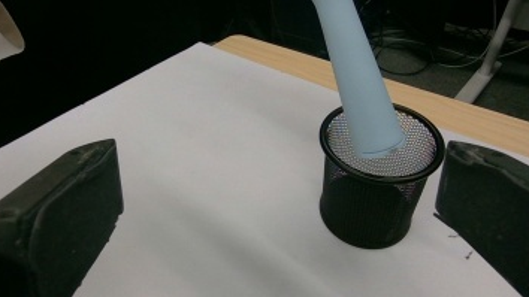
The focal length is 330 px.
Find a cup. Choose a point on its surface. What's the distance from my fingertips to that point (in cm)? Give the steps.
Where the fingertips would meet: pixel (274, 148), depth ~ 11.2 cm
Cup: pixel (371, 185), depth ~ 22.8 cm
Forward = object depth - fingertip depth = 22.8 - 11.2 = 11.6 cm
Right of the fingertips ~ 7.7 cm
Down from the fingertips ~ 3.3 cm
Total distance = sqrt(forward**2 + right**2 + down**2) = sqrt(11.6**2 + 7.7**2 + 3.3**2) = 14.3 cm
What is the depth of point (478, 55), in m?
1.61
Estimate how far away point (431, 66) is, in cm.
158.9
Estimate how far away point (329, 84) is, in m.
0.50
